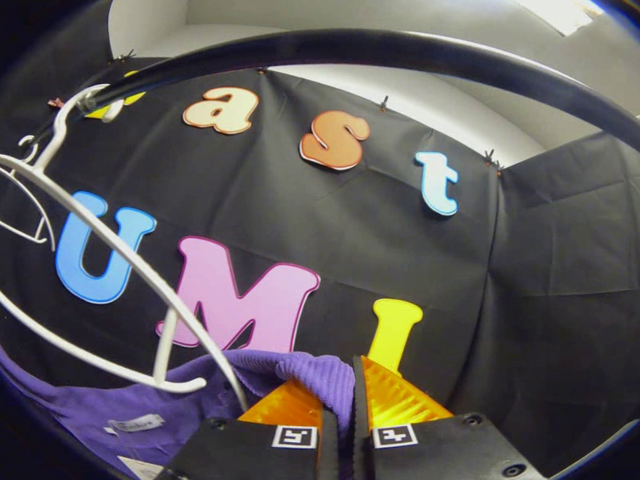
Let me know the depth of the rail at (388, 46). (in centimetres) Answer: 6.4
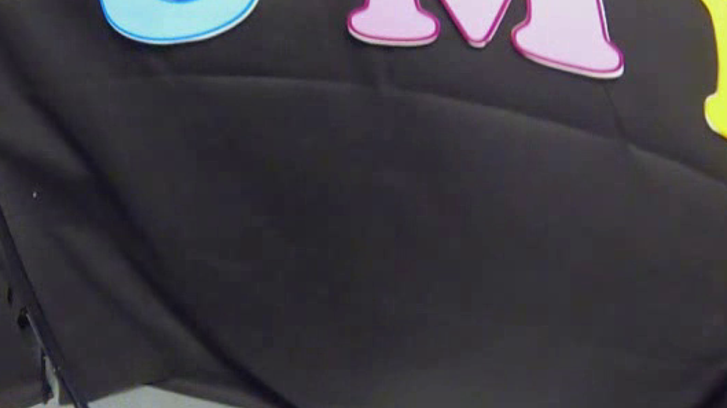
Let me know the depth of the surface at (206, 36). (in centimetres) Answer: 47.6
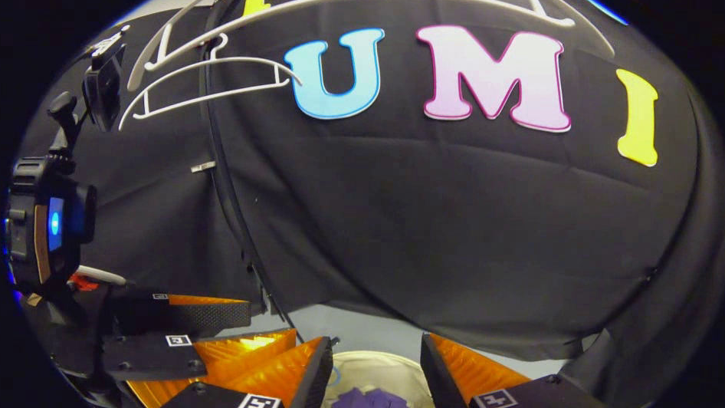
Let me know the depth of the surface at (313, 77). (in centimetres) Answer: 52.0
